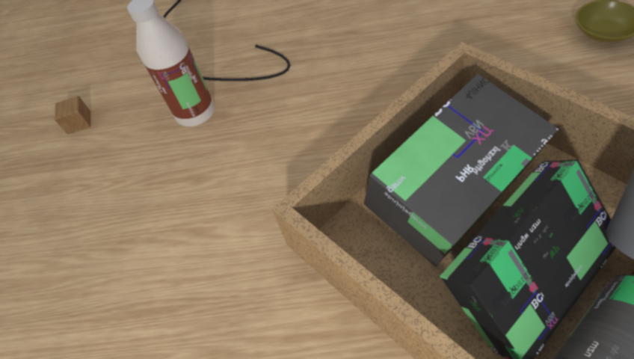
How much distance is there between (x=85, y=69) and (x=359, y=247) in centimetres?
54.6

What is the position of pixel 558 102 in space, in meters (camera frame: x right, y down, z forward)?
(0.249, -0.079, 0.487)

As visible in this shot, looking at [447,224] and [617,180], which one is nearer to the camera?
[447,224]

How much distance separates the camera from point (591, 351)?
343mm

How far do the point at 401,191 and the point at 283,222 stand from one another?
11.6 centimetres

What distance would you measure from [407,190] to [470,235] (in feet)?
0.333

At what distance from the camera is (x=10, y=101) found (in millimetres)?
732

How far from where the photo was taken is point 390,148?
1.748ft

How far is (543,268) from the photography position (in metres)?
0.390

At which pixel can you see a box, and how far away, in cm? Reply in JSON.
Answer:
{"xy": [456, 167], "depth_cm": 44.5}

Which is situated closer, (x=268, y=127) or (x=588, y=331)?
(x=588, y=331)

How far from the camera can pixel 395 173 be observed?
44.2cm

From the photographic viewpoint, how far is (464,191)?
1.422 feet

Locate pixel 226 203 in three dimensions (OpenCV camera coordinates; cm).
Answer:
(-10.6, 2.9, 55.6)

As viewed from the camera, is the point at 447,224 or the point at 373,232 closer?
the point at 447,224

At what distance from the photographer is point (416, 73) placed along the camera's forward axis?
63.6 cm

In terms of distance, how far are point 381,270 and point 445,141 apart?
14.3 cm

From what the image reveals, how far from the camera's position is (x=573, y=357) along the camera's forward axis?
348mm

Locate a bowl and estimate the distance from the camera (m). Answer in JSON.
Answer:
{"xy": [606, 20], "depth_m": 0.635}

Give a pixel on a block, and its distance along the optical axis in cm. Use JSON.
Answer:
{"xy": [72, 115], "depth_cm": 64.5}
